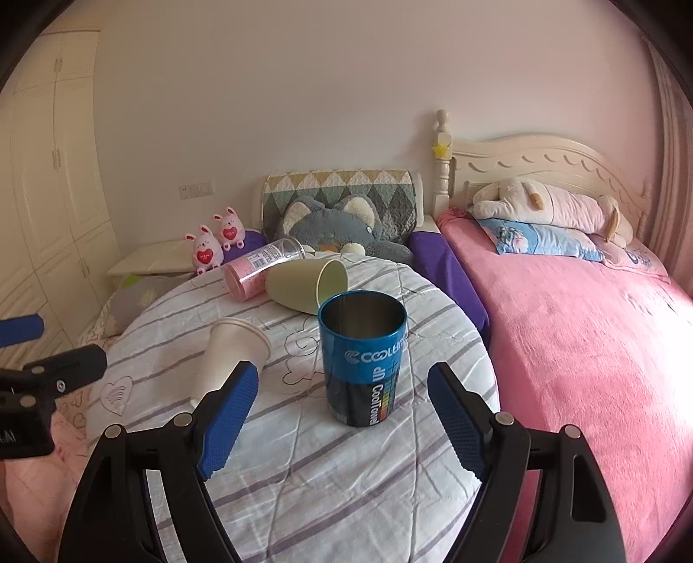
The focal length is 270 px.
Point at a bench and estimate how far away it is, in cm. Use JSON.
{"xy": [303, 468], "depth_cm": 19.3}
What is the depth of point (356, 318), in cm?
22.7
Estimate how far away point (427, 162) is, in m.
1.110
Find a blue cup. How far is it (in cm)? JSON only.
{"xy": [363, 360], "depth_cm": 17.9}
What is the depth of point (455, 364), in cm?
28.0
